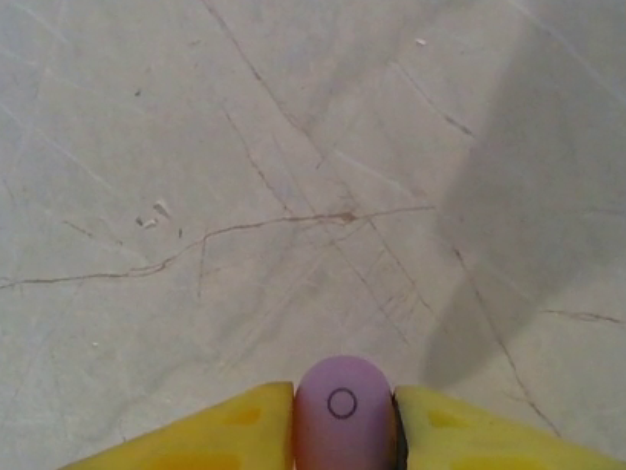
Prompt: Of the two, pixel (527, 172) and pixel (31, 48), which is closest to the camera?
Response: pixel (527, 172)

Prompt: What's the camera depth reading for pixel (366, 208)?
Response: about 0.100 m

Prompt: What is the depth value of pixel (250, 210)?
Response: about 0.106 m

Prompt: What depth does the camera see pixel (358, 426) at?
Response: about 0.084 m

